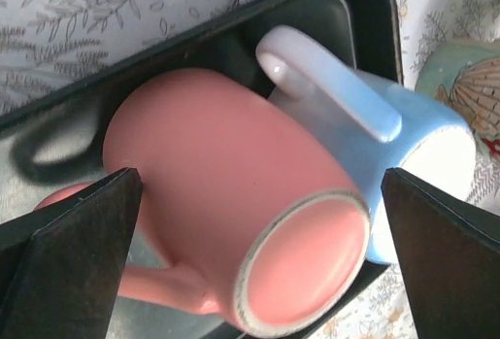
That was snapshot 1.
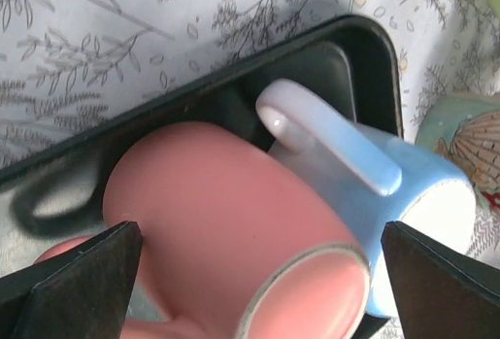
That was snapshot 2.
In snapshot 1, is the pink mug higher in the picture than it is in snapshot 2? yes
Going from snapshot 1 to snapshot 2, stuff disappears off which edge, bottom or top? bottom
